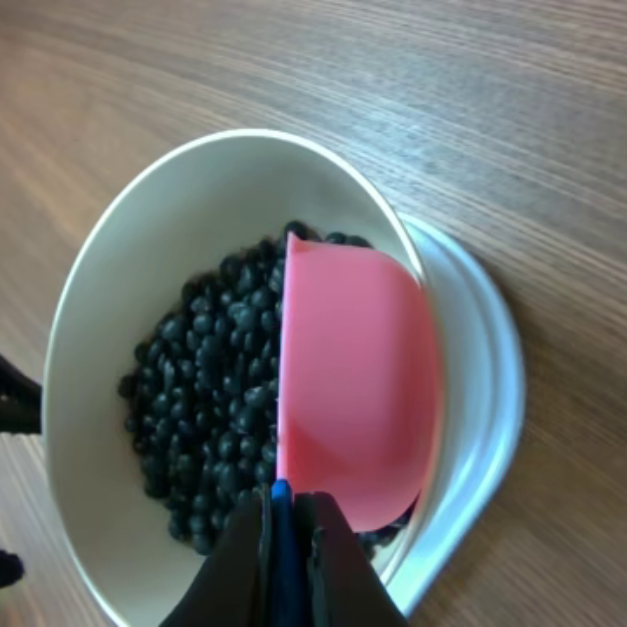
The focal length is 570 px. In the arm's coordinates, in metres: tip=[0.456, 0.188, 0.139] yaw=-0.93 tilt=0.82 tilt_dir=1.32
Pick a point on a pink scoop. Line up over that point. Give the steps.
Pink scoop: pixel (359, 349)
Spot straight below the gripper: (381, 494)
Offset right in the picture: about -0.001 m
Offset up in the picture: about 0.031 m
Picture right, in the arm's axes = (cos(yaw), sin(yaw)) = (cos(-0.93), sin(-0.93)) = (0.598, -0.802)
Picture up, in the arm's axes = (-sin(yaw), cos(yaw)) = (0.802, 0.598)
Move = offset right * picture right + offset up * picture up = -0.001 * (0.598, -0.802) + 0.031 * (0.802, 0.598) = (0.024, 0.019) m
Goal = tip + move = (0.456, 0.188) + (0.024, 0.019) = (0.480, 0.207) m
Distance to move = sqrt(0.024^2 + 0.019^2) = 0.031 m
Lined up to begin with (within 0.02 m)? 0.031 >= 0.02, so no
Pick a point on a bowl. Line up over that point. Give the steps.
Bowl: pixel (124, 276)
Spot straight below the gripper: (381, 494)
Offset right in the picture: about -0.124 m
Offset up in the picture: about 0.071 m
Picture right, in the arm's axes = (cos(yaw), sin(yaw)) = (cos(-0.93), sin(-0.93)) = (0.598, -0.802)
Picture up, in the arm's axes = (-sin(yaw), cos(yaw)) = (0.802, 0.598)
Move = offset right * picture right + offset up * picture up = -0.124 * (0.598, -0.802) + 0.071 * (0.802, 0.598) = (-0.017, 0.142) m
Goal = tip + move = (0.456, 0.188) + (-0.017, 0.142) = (0.439, 0.330) m
Distance to move = sqrt((-0.017)^2 + 0.142^2) = 0.143 m
Lined up to begin with (within 0.02 m)? 0.143 >= 0.02, so no
